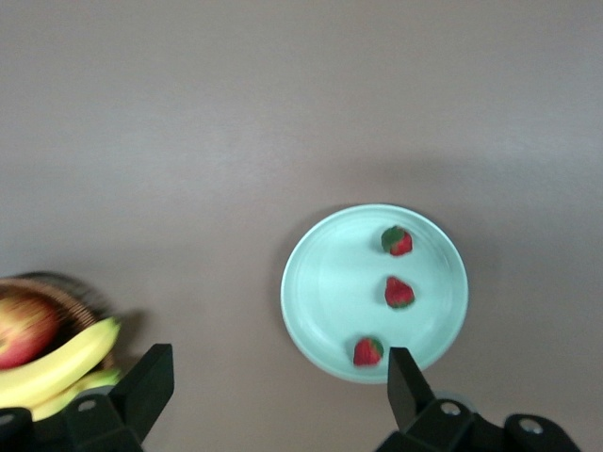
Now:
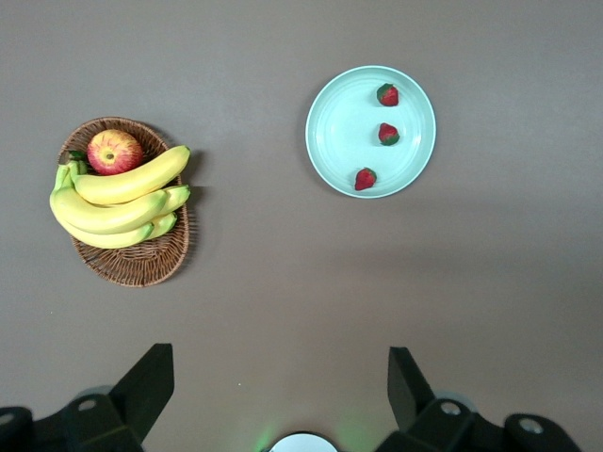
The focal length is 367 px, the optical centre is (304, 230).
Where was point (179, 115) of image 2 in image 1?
[109, 263]
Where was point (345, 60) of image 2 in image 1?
[336, 191]
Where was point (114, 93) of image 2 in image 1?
[20, 235]
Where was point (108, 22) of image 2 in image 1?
[8, 143]
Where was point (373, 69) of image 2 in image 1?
[376, 209]
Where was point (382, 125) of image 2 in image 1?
[391, 278]
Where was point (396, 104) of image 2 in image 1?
[409, 250]
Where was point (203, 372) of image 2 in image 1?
out of view
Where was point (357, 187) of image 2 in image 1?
[357, 363]
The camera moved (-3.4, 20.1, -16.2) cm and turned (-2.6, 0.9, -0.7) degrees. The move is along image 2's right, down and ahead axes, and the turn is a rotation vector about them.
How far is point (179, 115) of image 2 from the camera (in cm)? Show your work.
Same point in image 1: (109, 263)
Lens distortion: small
With the camera's turn undone = (109, 263) rotated by (2.6, -0.9, 0.7) degrees = (102, 244)
Disparity in y = 244 - 115 = 129 px
Pixels from centre = 244 - 230 = 14 px
Depth = (focal length * move down - pixels from centre * move ahead) / disparity = (367 * 20.1 - 14 * (-16.2)) / 129 = (7376.7 - (-226.8)) / 129 = 7603.5 / 129 = 58.9 cm
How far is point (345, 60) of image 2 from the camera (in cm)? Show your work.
Same point in image 1: (336, 191)
Lens distortion: small
With the camera's turn undone = (336, 191) rotated by (2.6, -0.9, 0.7) degrees = (331, 174)
Disparity in y = 174 - 60 = 114 px
Pixels from centre = 174 - 230 = -56 px
Depth = (focal length * move down - pixels from centre * move ahead) / disparity = (367 * 20.1 - (-56) * (-16.2)) / 114 = (7376.7 - 907.2) / 114 = 6469.5 / 114 = 56.8 cm
